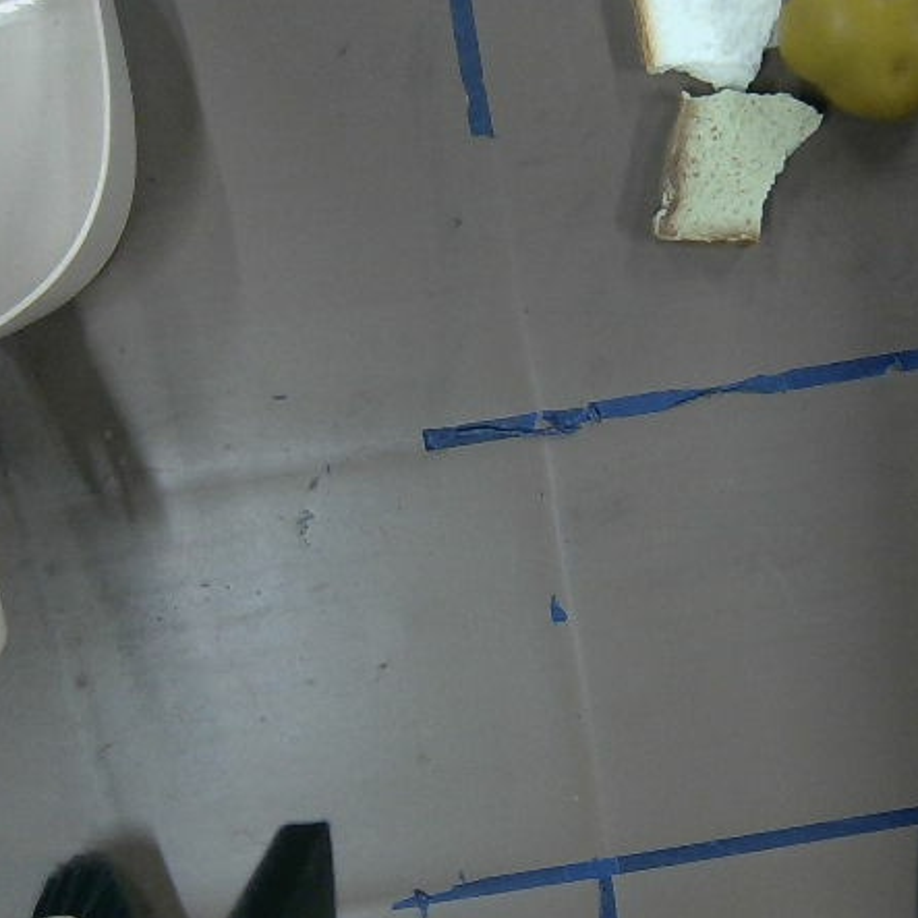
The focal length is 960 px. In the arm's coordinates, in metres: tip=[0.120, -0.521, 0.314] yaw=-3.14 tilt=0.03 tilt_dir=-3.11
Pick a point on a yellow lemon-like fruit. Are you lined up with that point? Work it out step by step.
Yellow lemon-like fruit: pixel (883, 56)
Where the gripper would land: (556, 539)
Error right in the image ≈ 0.136 m
Error up in the image ≈ 0.207 m
Image right, in the arm's axes = (cos(yaw), sin(yaw)) = (cos(-3.14), sin(-3.14)) = (-1.000, -0.002)
Image up, in the arm's axes = (-sin(yaw), cos(yaw)) = (0.002, -1.000)
Move = error right · image right + error up · image up = 0.136 · (-1.000, -0.002) + 0.207 · (0.002, -1.000) = (-0.136, -0.207) m
Goal = tip + move = (0.120, -0.521) + (-0.136, -0.207) = (-0.016, -0.728) m
Distance to move = √((-0.136)² + (-0.207)²) = 0.248 m
Lined up (within 0.02 m)? 0.248 ≥ 0.02, so no
